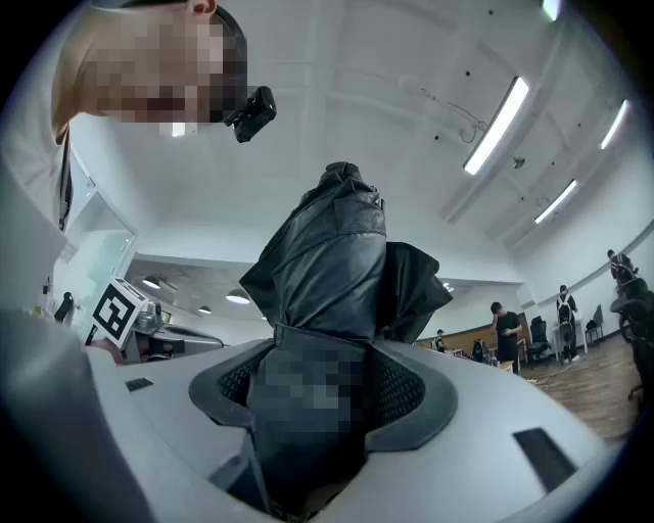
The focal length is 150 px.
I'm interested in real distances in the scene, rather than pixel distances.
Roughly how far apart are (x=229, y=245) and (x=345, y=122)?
209.2cm

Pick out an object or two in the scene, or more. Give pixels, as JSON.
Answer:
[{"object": "umbrella", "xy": [338, 256]}]

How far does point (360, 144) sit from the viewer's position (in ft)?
5.82

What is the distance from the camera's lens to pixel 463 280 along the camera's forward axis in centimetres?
193.1

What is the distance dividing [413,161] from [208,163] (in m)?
3.13

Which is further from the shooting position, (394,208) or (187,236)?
(394,208)

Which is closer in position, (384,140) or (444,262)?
(384,140)

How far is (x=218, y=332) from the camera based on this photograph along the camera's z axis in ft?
17.44

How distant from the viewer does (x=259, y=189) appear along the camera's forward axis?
7.140 feet

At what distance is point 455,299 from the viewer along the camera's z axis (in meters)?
4.39

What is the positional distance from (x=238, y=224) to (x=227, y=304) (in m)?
5.25

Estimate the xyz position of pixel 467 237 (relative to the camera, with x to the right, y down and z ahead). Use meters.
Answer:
(2.860, -0.482, 2.467)

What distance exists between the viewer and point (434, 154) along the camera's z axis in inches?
66.95

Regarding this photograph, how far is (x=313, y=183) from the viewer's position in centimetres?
229.7

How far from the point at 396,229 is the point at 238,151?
2610 mm

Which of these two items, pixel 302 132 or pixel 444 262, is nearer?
pixel 302 132

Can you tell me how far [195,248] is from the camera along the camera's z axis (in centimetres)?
155.7

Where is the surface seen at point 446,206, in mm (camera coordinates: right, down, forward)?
(2258, -1029, 2399)
